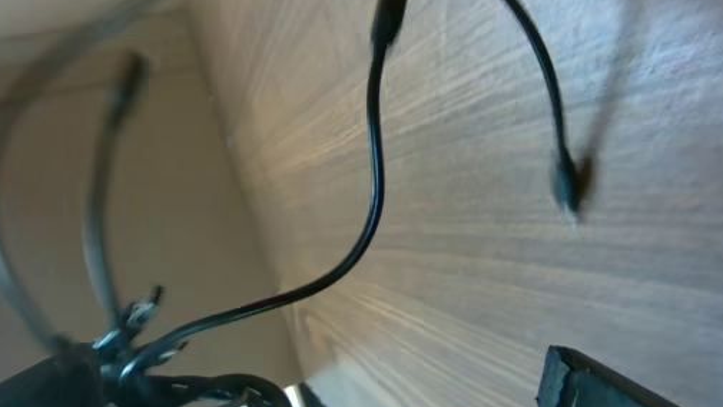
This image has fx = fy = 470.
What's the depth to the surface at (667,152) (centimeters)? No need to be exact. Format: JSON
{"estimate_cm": 15}
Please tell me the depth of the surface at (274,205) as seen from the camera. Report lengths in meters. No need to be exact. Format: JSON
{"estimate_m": 0.68}
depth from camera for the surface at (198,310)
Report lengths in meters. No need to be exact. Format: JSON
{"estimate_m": 0.87}
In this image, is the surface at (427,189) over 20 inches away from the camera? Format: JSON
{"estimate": false}
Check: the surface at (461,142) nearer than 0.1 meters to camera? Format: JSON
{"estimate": false}
